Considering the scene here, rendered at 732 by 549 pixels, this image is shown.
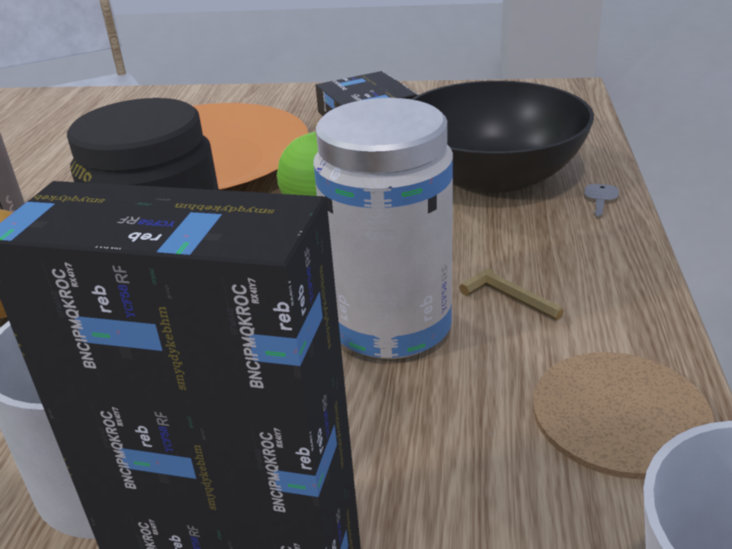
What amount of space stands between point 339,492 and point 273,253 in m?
0.109

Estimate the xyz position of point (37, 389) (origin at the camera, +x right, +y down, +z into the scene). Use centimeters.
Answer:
(-10.4, 3.6, 23.9)

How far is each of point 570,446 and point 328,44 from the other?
157.63 inches

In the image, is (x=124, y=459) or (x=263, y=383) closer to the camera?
(x=263, y=383)

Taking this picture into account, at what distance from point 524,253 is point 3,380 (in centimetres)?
32.6

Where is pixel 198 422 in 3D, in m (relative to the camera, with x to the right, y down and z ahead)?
(-0.051, 0.045, 0.230)

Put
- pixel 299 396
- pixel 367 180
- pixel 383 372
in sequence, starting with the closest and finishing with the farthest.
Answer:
1. pixel 299 396
2. pixel 367 180
3. pixel 383 372

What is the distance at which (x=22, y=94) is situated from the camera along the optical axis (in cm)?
84.9

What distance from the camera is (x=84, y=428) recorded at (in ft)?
0.803

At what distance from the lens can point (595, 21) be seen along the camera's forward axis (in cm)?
299.2

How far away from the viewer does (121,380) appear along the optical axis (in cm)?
22.7

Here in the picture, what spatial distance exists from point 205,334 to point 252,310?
18 mm

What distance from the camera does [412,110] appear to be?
1.277ft

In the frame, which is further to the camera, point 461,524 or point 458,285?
point 458,285

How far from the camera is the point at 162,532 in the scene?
0.877ft

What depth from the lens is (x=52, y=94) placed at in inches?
33.25

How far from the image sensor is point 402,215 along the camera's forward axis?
0.371 metres

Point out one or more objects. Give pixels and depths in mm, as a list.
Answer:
- jar [388,223]: 372 mm
- key [601,196]: 565 mm
